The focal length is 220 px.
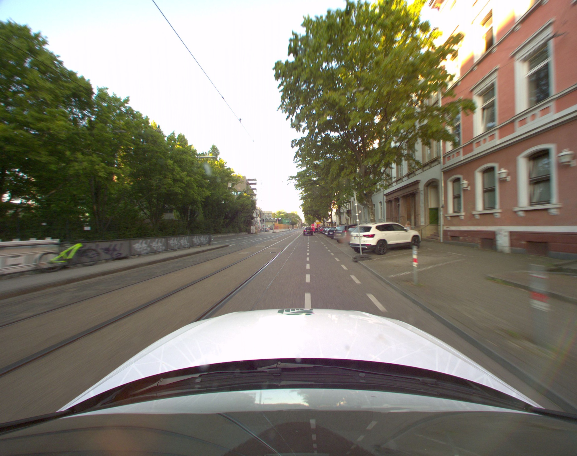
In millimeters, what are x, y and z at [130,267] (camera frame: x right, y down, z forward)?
(-6271, 1567, 8356)

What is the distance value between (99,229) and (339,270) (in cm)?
2259

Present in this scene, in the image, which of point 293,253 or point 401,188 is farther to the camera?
point 401,188

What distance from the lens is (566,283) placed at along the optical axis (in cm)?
432

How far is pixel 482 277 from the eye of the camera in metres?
5.52

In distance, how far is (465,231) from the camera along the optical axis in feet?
39.4

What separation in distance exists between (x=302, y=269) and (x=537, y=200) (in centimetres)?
963

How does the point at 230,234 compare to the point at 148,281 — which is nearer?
the point at 148,281

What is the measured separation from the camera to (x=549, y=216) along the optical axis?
7932mm

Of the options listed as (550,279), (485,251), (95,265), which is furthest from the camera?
(485,251)

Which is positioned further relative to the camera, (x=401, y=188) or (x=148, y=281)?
(x=401, y=188)

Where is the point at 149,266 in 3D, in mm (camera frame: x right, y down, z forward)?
(-5669, 1549, 8575)

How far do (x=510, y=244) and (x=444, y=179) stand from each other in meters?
5.91

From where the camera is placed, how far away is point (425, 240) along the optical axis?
1562cm

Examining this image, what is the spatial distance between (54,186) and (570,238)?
2643 cm

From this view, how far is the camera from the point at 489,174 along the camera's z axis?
10696mm

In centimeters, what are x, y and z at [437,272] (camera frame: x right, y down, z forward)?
(424, 131, 631)

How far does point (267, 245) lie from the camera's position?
17.8 meters

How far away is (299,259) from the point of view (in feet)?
33.4

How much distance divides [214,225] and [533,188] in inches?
1436

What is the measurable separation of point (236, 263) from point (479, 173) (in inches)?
505

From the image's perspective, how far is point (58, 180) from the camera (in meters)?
15.0

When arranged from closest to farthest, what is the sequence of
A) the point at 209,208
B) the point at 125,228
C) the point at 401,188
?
the point at 401,188 < the point at 125,228 < the point at 209,208
